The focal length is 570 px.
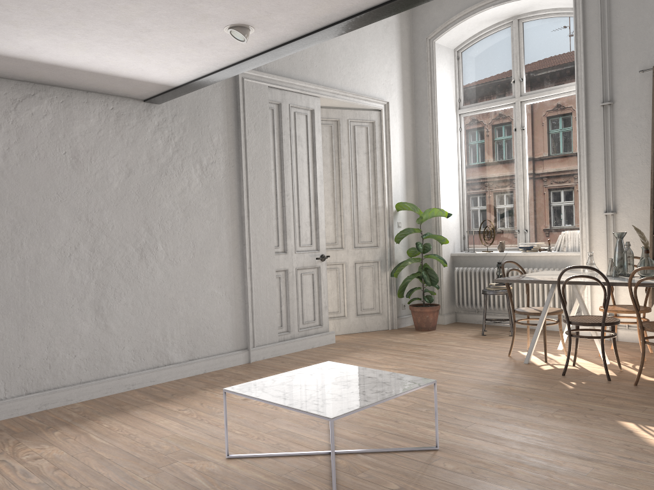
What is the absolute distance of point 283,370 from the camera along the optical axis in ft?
17.2

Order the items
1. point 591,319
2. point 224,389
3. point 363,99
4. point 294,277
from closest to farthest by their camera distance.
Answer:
point 224,389, point 591,319, point 294,277, point 363,99

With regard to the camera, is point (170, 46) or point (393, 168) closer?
point (170, 46)

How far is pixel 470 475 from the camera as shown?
2.83 metres

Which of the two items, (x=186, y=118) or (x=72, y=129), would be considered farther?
(x=186, y=118)

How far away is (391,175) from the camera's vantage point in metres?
7.27

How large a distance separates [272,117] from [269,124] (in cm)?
12

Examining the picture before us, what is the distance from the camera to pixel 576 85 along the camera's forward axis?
6196 millimetres

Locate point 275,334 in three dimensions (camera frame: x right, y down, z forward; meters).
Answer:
(-0.54, 0.88, 5.91)

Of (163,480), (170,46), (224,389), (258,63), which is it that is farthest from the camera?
(258,63)

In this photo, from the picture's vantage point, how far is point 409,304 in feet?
24.9

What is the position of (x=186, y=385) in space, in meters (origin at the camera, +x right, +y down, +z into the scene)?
(-1.21, 1.16, 4.85)

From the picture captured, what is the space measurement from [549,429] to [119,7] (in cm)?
342

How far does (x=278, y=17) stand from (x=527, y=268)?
4801 millimetres

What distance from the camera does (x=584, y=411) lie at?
12.3 feet

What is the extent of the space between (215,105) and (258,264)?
161 cm

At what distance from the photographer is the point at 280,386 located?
10.4ft

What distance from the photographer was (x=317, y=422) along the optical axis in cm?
374

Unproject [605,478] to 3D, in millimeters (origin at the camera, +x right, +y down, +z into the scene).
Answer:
(1350, 1107, 2743)

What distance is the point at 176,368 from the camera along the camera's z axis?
5055mm

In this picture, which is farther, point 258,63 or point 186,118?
point 186,118

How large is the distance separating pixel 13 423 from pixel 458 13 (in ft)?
21.6

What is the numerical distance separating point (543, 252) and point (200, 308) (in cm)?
408
